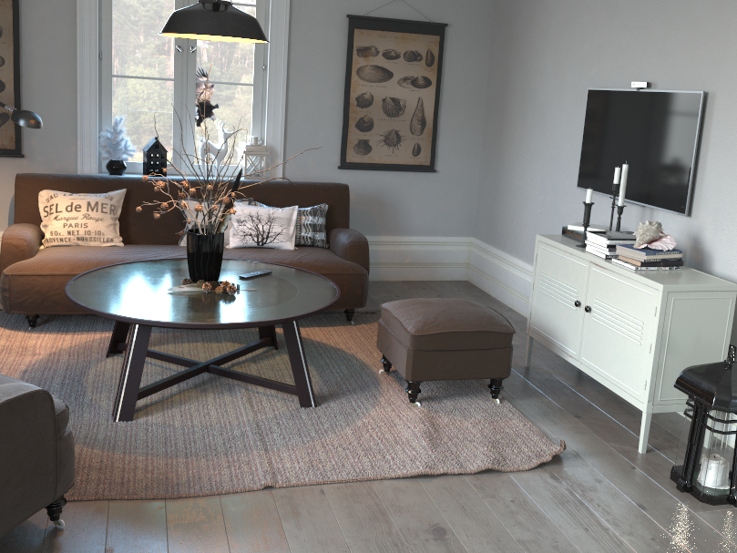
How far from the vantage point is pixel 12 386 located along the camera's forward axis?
2.41 metres

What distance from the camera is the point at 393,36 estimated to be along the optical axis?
596 centimetres

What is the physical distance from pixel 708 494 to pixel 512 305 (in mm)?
2769

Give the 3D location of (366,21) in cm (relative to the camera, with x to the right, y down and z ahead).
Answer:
(-1, -188, 589)

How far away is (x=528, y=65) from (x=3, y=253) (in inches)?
142

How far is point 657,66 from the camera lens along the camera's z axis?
421 centimetres

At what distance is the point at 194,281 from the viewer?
3903mm

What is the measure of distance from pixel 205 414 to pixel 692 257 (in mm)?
2451

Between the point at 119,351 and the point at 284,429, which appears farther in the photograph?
the point at 119,351

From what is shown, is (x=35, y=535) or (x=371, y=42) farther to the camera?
(x=371, y=42)

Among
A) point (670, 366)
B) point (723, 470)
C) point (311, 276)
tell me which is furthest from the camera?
point (311, 276)

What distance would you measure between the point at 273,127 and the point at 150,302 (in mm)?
2625

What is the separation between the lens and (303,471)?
3.16 m

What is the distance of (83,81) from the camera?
550 centimetres

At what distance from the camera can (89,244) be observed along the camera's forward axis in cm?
495

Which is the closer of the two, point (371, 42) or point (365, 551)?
point (365, 551)

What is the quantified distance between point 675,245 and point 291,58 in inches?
128

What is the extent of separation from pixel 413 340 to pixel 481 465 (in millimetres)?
722

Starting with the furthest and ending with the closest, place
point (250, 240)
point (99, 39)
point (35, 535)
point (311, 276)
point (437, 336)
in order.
1. point (99, 39)
2. point (250, 240)
3. point (311, 276)
4. point (437, 336)
5. point (35, 535)

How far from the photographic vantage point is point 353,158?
20.1 ft

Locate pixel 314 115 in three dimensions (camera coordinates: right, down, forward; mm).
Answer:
(-401, -1205, 5996)

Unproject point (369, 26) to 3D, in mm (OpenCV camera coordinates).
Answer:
(7, -1844, 5899)

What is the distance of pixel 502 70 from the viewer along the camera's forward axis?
6.03m
